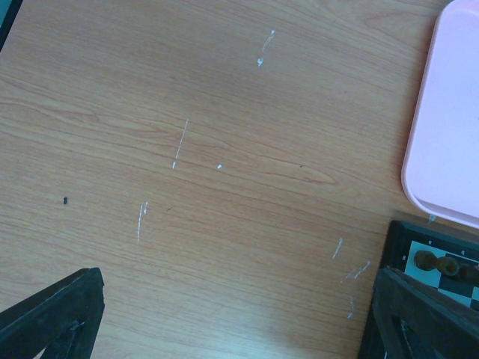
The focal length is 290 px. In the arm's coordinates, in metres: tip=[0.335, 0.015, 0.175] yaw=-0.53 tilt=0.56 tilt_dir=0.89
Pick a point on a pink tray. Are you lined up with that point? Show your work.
Pink tray: pixel (441, 161)
Where the gripper would land: (222, 243)
Offset right in the picture ~ 0.209 m
Offset up in the picture ~ 0.075 m
Picture right, in the arm's axes = (cos(yaw), sin(yaw)) = (cos(-0.53), sin(-0.53)) = (0.863, -0.506)
Picture up, in the arm's axes = (-sin(yaw), cos(yaw)) = (0.506, 0.863)
Move = offset right * picture right + offset up * picture up = 0.209 * (0.863, -0.506) + 0.075 * (0.506, 0.863) = (0.218, -0.041) m
Target = tip + move = (0.335, 0.015) + (0.218, -0.041) = (0.553, -0.026) m
Distance to move = sqrt(0.218**2 + (-0.041)**2) = 0.222 m
Lined up (within 0.02 m)? 0.222 >= 0.02, so no
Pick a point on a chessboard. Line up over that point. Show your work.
Chessboard: pixel (408, 238)
Where the gripper would land: (222, 243)
Offset right in the picture ~ 0.160 m
Offset up in the picture ~ 0.003 m
Picture right, in the arm's axes = (cos(yaw), sin(yaw)) = (cos(-0.53), sin(-0.53)) = (0.863, -0.506)
Picture up, in the arm's axes = (-sin(yaw), cos(yaw)) = (0.506, 0.863)
Move = offset right * picture right + offset up * picture up = 0.160 * (0.863, -0.506) + 0.003 * (0.506, 0.863) = (0.140, -0.078) m
Target = tip + move = (0.335, 0.015) + (0.140, -0.078) = (0.475, -0.063) m
Distance to move = sqrt(0.140**2 + (-0.078)**2) = 0.160 m
Lined up already (within 0.02 m)? 0.160 >= 0.02, so no
